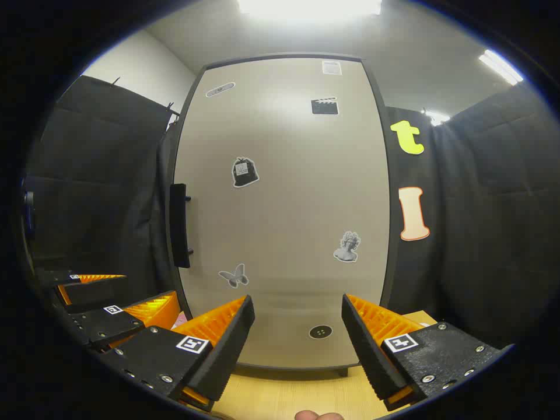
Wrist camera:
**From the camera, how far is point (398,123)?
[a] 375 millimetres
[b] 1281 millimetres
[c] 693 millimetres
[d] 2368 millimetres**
c

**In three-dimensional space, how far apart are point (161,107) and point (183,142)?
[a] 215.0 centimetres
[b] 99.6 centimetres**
b

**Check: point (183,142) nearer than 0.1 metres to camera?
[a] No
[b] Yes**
a

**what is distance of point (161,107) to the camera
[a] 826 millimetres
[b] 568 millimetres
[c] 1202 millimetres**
a

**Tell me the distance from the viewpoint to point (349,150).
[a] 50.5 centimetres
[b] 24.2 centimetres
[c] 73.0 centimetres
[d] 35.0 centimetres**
b

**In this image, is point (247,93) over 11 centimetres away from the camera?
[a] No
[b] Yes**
b

